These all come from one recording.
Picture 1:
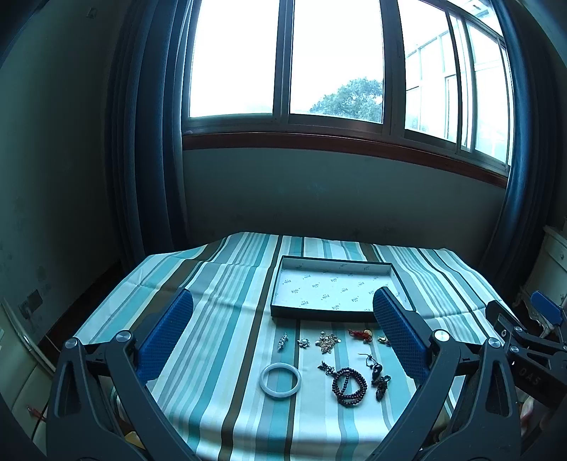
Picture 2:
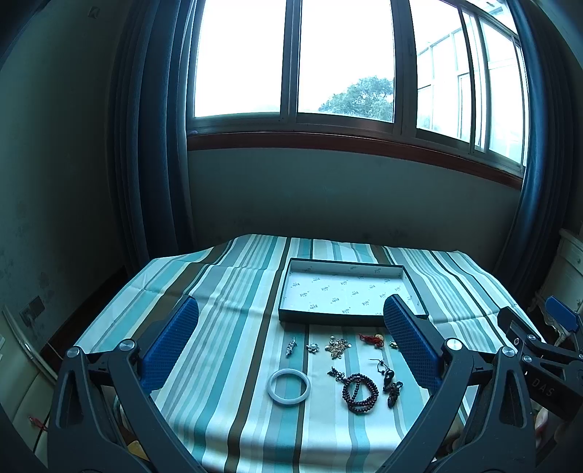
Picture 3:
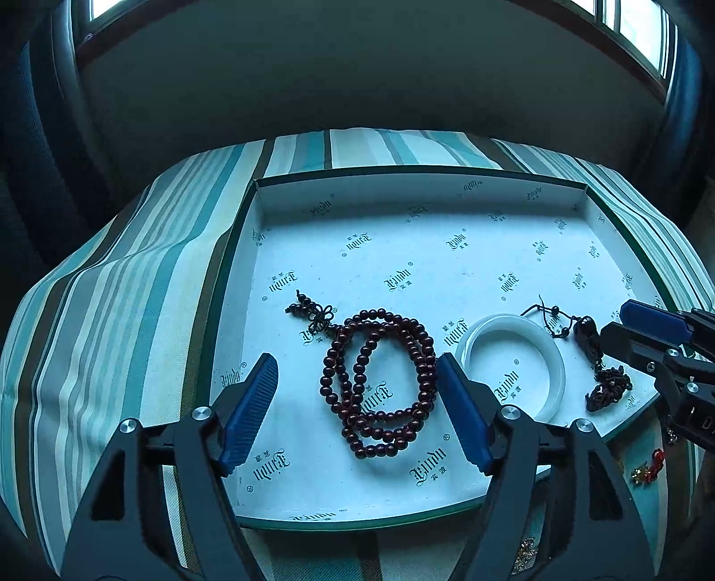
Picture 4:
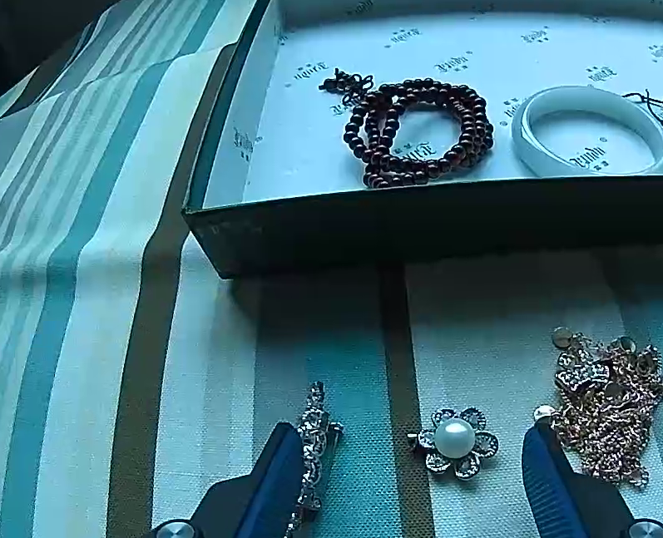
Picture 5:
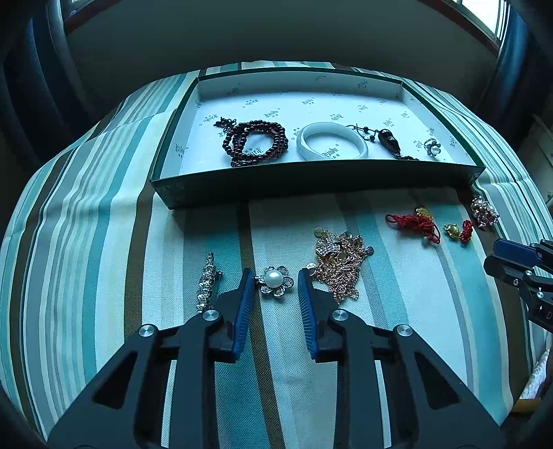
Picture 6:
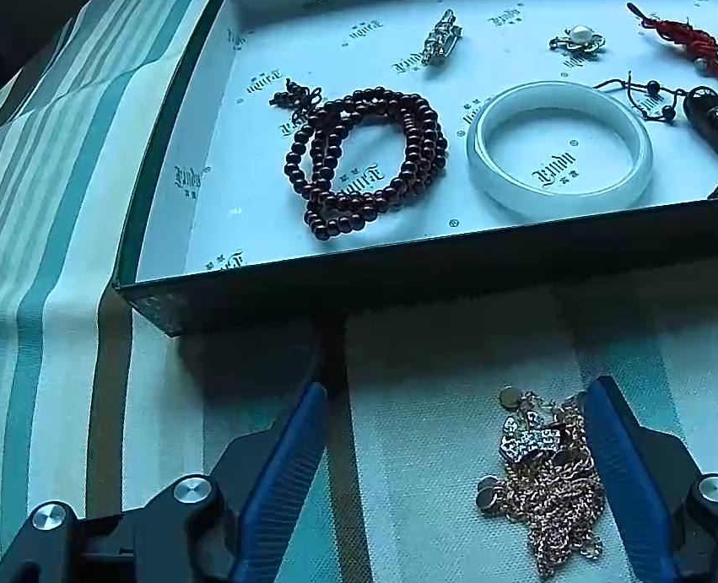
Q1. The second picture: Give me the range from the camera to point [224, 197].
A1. 102.7 centimeters

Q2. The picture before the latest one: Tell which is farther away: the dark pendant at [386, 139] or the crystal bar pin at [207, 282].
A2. the dark pendant

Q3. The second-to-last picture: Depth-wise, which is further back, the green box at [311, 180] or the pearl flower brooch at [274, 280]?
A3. the green box

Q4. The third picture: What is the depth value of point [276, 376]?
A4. 11.6 centimeters

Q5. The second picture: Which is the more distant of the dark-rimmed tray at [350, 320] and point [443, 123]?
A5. point [443, 123]

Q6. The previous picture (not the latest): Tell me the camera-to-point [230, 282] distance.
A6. 12.6 centimeters

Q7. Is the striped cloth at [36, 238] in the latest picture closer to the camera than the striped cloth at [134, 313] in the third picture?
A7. no

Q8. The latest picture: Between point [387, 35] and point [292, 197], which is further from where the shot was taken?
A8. point [387, 35]

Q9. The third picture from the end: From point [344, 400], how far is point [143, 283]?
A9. 9.3 centimeters

